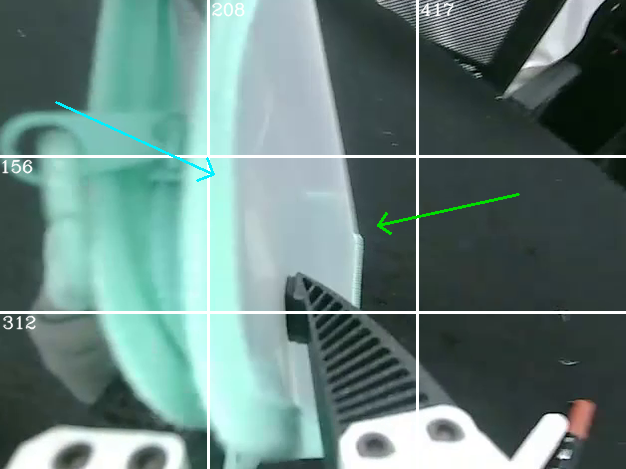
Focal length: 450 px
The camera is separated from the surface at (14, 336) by 0.223 metres.
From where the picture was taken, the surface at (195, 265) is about 0.086 metres away.
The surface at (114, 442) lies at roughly 0.077 metres from the camera.
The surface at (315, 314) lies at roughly 0.113 metres from the camera.
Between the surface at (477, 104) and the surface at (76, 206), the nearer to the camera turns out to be the surface at (76, 206).
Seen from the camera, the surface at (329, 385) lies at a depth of 0.089 metres.
